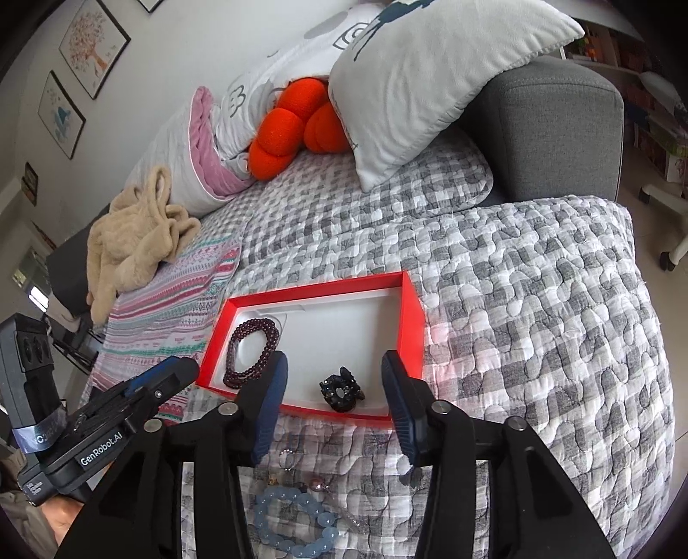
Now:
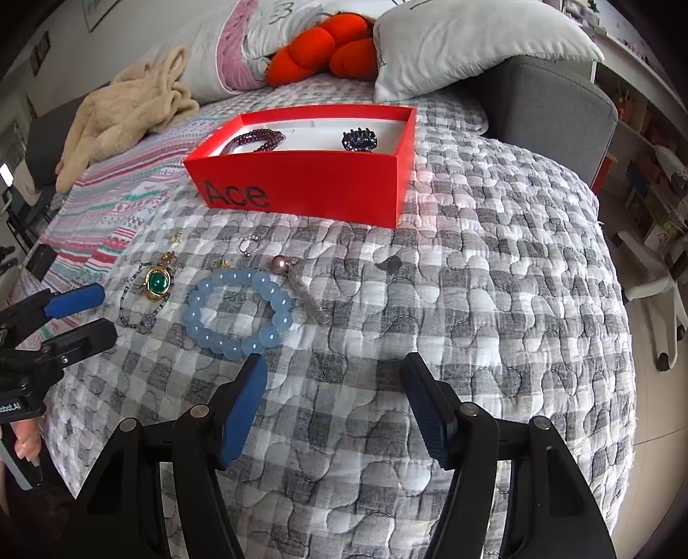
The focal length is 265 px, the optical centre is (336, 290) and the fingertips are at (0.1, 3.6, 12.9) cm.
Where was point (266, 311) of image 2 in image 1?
[316, 523]
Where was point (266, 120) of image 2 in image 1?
[256, 303]
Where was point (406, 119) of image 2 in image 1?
[400, 284]
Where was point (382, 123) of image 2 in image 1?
[374, 298]
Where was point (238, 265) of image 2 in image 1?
[284, 481]
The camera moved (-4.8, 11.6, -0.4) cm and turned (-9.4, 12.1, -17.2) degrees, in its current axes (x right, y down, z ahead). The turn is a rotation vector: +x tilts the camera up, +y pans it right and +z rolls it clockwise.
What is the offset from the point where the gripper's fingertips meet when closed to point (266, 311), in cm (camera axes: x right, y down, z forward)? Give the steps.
In image 1: (316, 523)
Lens distortion: too large to triangulate
Estimated depth ≈ 15.3 cm
Right of the camera ≈ -4.2 cm
Down from the camera ≈ 1.3 cm
From the fingertips = (right, down, depth) − fingertips = (-4.2, 1.3, 15.3) − (0.1, 3.6, 12.9) = (-4.3, -2.3, 2.4) cm
Would closing now pinch that exact spot? no
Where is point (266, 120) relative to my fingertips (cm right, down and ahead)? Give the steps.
In image 1: (256, 303)
Lens distortion: too large to triangulate
Estimated depth ≈ 22.1 cm
Right of the camera ≈ -7.1 cm
Down from the camera ≈ -17.3 cm
From the fingertips = (right, down, depth) − fingertips = (-7.1, -17.3, 22.1) − (0.1, 3.6, 12.9) = (-7.2, -20.9, 9.2) cm
Would closing now pinch that exact spot? no
